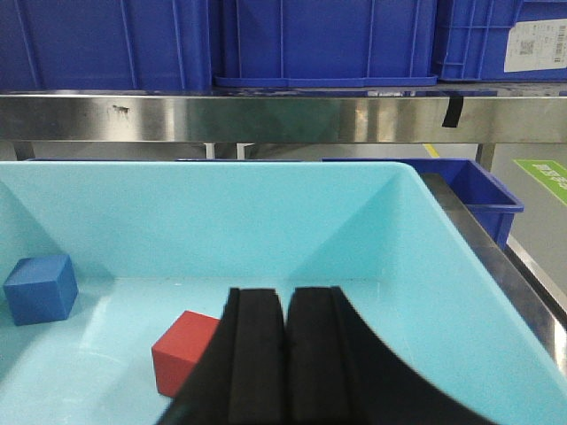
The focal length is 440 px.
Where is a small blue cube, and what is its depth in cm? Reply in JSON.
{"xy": [40, 287], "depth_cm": 30.5}
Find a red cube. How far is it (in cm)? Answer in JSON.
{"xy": [179, 363], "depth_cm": 24.2}
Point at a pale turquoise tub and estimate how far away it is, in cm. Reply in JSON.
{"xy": [372, 222], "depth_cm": 34.3}
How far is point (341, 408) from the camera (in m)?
0.07
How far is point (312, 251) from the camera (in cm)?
35.4
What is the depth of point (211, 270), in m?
0.36
